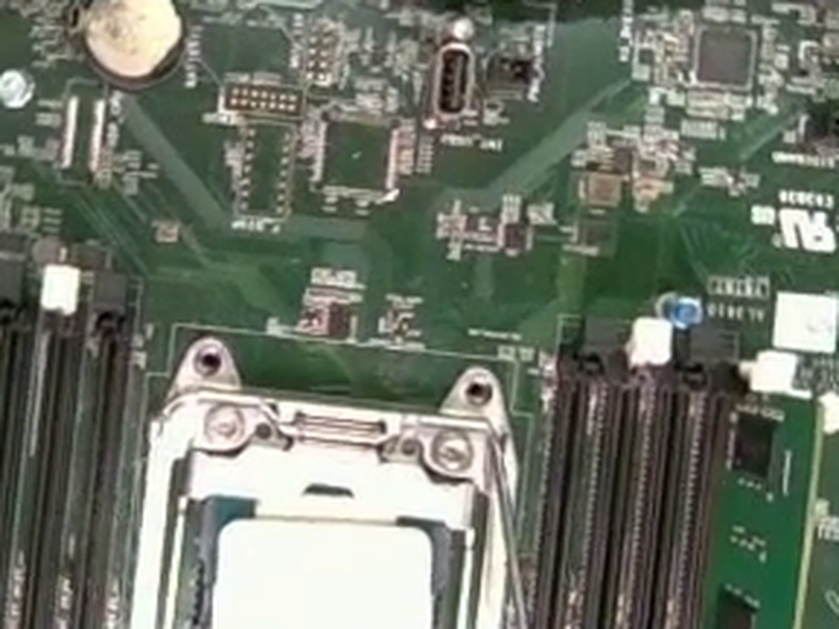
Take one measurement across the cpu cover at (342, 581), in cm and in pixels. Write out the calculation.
Real size: about 7.5 cm
Edges: (139, 575), (509, 586)
Size in the image = sqrt((509 - 139)^2 + (586 - 575)^2) = 370 px
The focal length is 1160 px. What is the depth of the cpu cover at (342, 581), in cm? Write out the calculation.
Distance from the camera = focal length * real size / size in the image = 1160 * 7.5 / 370 = 23.5 cm
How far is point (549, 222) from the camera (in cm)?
23.9
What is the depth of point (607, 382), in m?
0.232
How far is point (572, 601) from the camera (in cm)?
23.5
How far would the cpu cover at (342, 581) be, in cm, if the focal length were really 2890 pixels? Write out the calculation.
Distance from the camera = focal length * real size / size in the image = 2890 * 7.5 / 370 = 58.6 cm
